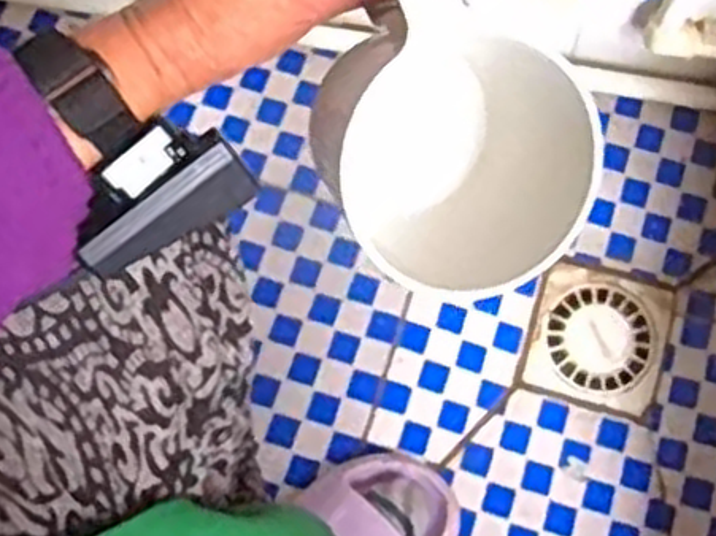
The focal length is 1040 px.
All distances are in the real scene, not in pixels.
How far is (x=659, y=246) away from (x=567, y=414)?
16.3 centimetres

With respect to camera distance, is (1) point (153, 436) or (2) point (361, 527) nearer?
(1) point (153, 436)

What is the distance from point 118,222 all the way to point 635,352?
0.568m

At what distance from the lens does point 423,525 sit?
2.573 ft

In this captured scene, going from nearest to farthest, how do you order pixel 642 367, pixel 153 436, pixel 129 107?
1. pixel 129 107
2. pixel 153 436
3. pixel 642 367

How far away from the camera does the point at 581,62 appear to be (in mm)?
874

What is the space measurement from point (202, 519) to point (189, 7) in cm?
22.5

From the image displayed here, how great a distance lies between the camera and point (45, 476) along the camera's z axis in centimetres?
44.5

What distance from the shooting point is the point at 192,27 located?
1.291 ft

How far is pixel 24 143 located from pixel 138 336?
10.9 cm

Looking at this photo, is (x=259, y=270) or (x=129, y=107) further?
(x=259, y=270)

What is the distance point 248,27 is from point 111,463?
0.189 meters

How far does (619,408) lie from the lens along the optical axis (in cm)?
85.4

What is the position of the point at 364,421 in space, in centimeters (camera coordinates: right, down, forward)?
(0.7, 11.8, 84.5)

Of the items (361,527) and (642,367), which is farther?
(642,367)

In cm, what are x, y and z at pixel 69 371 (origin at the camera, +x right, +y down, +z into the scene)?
(-11.4, 4.0, 44.4)

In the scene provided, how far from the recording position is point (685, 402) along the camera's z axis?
841mm

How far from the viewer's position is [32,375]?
0.441 m

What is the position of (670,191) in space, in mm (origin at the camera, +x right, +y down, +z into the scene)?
(271, -66, 880)

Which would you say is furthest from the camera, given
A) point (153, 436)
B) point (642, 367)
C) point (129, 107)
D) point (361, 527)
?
point (642, 367)

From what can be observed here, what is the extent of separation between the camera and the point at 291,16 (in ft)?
1.302

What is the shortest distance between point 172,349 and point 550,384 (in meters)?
0.467

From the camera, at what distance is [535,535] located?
0.821 meters
